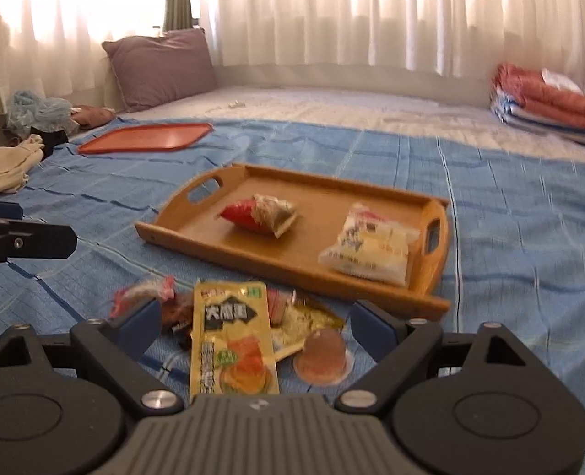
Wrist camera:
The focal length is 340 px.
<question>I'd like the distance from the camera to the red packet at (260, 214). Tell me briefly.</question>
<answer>397 millimetres.</answer>
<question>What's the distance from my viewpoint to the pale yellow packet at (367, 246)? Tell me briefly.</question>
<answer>347 millimetres or so.</answer>
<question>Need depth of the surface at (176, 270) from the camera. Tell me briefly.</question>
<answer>The camera is 359 millimetres from the surface at (176, 270).</answer>
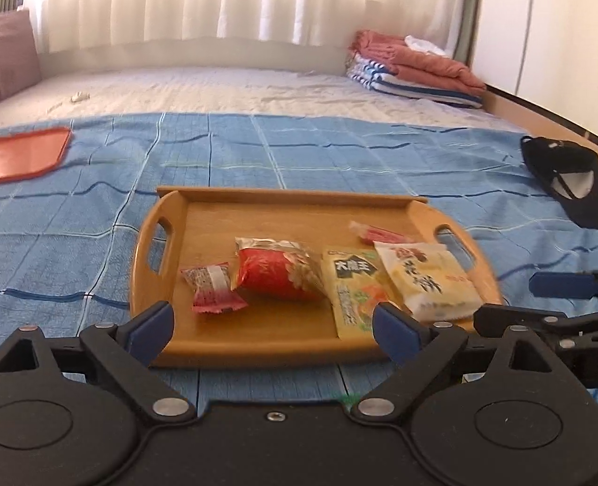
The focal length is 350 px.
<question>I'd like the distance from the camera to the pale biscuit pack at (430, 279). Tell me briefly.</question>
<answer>312 millimetres.</answer>
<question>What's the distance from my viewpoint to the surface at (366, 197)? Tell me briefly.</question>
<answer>460 millimetres or so.</answer>
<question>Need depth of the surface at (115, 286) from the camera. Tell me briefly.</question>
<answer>The camera is 286 millimetres from the surface at (115, 286).</answer>
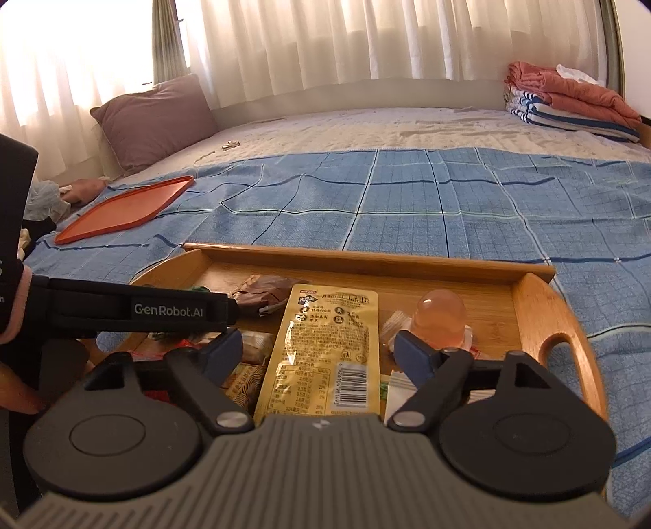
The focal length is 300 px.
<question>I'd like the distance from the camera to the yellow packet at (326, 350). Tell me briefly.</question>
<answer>173 millimetres.</answer>
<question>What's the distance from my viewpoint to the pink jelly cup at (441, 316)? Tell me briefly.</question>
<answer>162 millimetres or so.</answer>
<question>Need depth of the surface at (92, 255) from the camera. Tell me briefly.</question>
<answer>The camera is 403 millimetres from the surface at (92, 255).</answer>
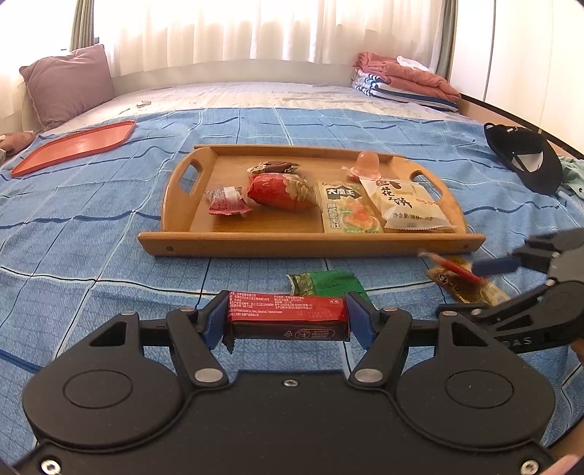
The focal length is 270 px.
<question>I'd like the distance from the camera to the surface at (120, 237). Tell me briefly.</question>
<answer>250 millimetres.</answer>
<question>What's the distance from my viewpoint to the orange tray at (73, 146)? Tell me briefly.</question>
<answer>511 millimetres or so.</answer>
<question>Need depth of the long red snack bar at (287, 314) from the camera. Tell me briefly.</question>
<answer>The camera is 130 millimetres from the long red snack bar at (287, 314).</answer>
